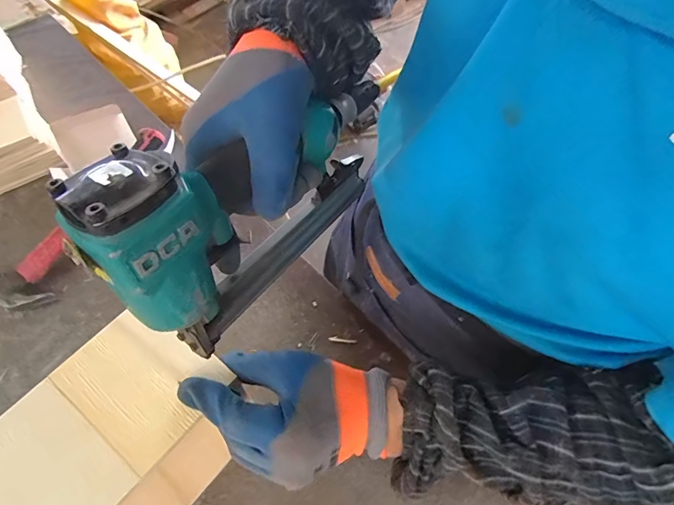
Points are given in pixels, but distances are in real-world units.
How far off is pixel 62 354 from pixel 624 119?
61.8 centimetres

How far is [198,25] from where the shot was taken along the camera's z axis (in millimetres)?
2190

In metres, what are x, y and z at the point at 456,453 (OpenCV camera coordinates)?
(0.083, 0.140, 0.289)

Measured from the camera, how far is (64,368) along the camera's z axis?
1.052 feet

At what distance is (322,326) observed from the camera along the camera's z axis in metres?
0.567

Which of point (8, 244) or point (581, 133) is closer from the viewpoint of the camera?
point (581, 133)

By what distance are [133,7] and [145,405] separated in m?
1.685

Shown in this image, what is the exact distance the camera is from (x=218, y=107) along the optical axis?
9.93 inches

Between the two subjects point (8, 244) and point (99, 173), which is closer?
point (99, 173)

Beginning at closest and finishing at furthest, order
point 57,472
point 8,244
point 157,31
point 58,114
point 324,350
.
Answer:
point 57,472, point 324,350, point 8,244, point 58,114, point 157,31

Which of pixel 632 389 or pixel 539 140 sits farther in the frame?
pixel 632 389

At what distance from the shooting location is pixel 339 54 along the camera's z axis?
0.300 m

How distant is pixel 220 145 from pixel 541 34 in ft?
0.607

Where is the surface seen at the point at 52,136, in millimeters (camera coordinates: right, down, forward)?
(-509, -208, 714)

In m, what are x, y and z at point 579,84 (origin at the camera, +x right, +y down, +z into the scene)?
(0.111, -0.077, 0.193)

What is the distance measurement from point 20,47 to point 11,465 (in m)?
0.932

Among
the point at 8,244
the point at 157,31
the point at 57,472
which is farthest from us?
the point at 157,31

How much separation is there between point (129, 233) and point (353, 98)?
22.0cm

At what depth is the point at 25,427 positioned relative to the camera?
0.299 meters

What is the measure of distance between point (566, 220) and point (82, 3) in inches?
61.03

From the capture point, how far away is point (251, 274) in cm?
31.4

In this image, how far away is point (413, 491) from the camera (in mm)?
306

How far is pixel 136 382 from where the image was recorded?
318 mm
